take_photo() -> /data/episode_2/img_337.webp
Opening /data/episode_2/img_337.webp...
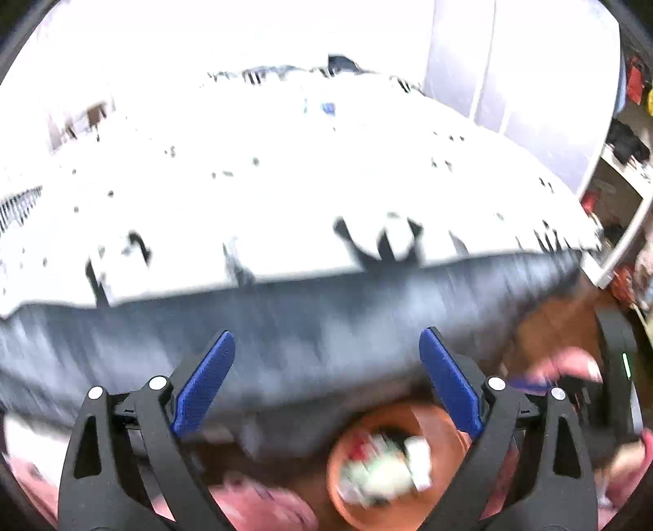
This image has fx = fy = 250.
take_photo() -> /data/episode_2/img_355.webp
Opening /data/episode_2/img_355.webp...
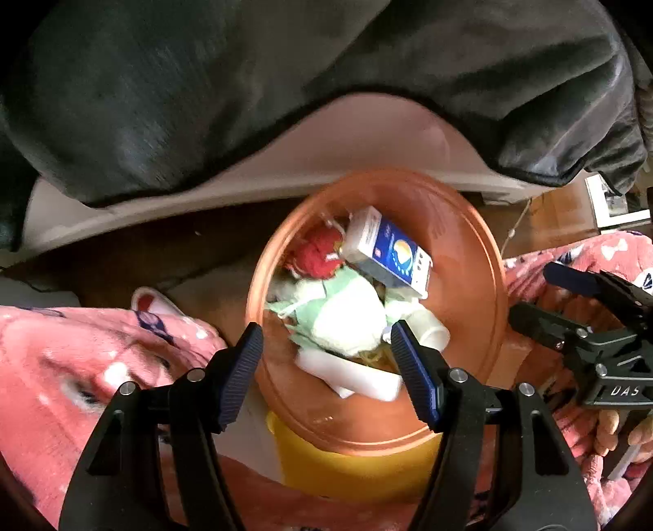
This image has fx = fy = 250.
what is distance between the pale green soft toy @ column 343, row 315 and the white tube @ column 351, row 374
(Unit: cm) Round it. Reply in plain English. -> They're about 6 cm apart.
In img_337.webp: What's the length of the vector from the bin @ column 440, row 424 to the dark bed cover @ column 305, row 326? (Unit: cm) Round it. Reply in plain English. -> Best guess: 37 cm.
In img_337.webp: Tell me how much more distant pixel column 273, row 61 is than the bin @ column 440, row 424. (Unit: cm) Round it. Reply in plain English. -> That's about 108 cm.
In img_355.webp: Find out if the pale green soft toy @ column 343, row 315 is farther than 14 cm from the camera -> Yes.
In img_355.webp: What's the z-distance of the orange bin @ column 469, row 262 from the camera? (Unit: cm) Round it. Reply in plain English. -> Approximately 24 cm.
